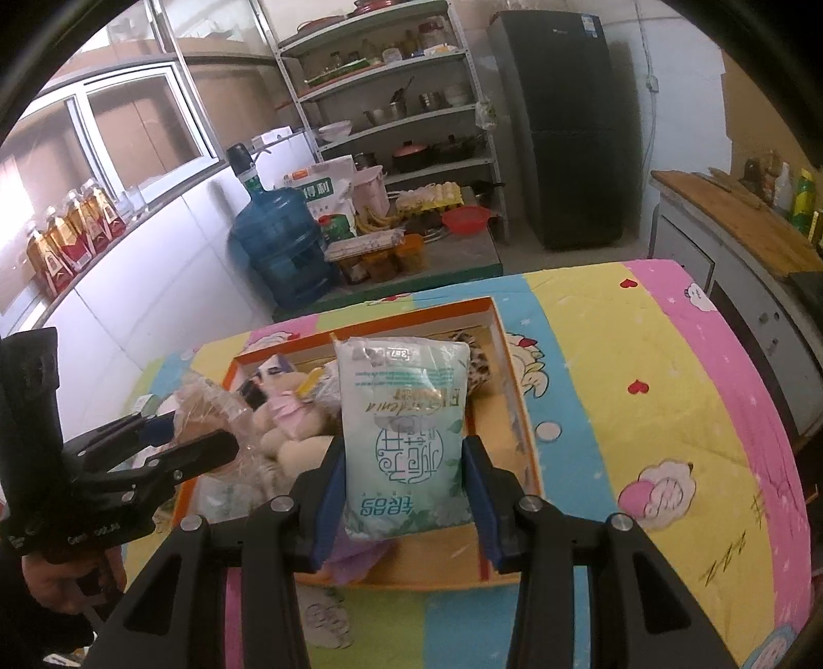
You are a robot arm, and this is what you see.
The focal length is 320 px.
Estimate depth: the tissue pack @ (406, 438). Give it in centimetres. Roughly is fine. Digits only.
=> 11
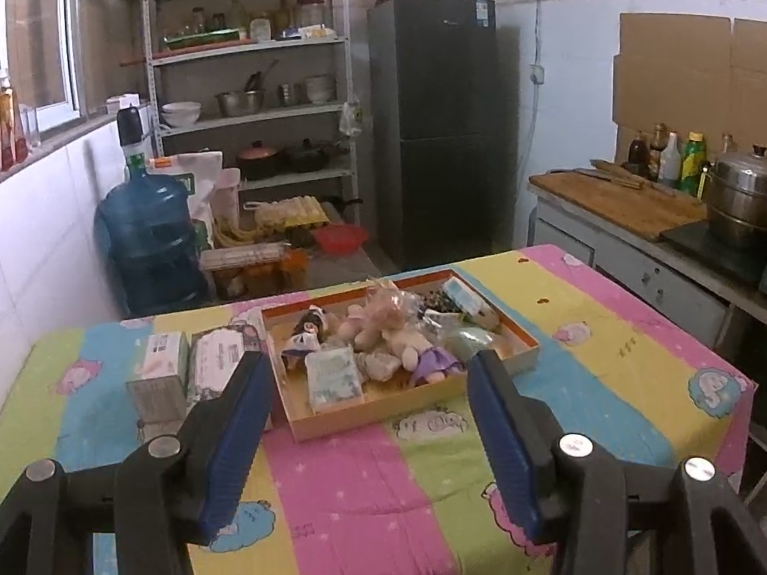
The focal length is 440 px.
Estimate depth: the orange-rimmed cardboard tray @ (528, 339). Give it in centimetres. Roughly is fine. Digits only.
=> 51
